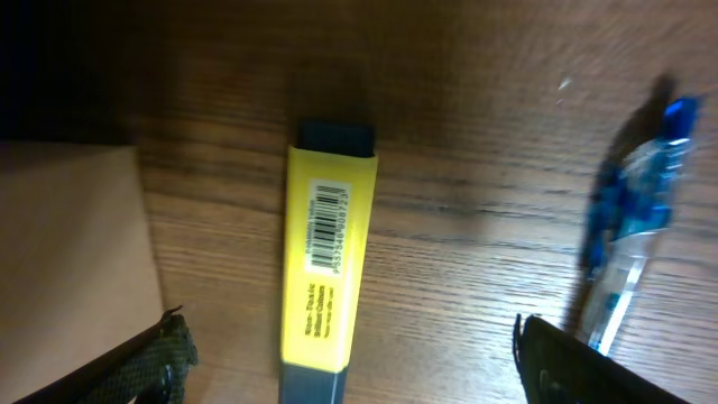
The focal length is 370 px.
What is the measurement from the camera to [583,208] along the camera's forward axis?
110mm

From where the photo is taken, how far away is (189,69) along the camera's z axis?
0.375 ft

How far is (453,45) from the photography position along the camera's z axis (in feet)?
0.331

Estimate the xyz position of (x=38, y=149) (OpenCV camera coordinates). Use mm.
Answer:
(-102, -17, 116)

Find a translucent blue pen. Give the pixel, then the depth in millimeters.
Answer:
(623,237), 106 millimeters

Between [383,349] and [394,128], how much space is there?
3.29 inches

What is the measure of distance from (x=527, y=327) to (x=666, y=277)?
0.198 feet

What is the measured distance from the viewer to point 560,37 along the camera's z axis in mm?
97

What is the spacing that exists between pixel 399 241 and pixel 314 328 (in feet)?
0.132

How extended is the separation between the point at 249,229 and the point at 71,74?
0.079 metres

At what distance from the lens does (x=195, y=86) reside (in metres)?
0.116

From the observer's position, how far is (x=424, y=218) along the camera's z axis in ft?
0.390

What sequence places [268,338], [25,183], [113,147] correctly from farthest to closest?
[268,338] → [113,147] → [25,183]

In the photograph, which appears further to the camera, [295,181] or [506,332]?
[506,332]

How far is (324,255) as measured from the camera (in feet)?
0.366

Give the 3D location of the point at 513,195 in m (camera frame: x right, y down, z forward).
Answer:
(0.049, -0.002, 0.112)

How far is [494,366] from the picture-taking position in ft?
0.437

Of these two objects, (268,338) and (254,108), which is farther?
(268,338)
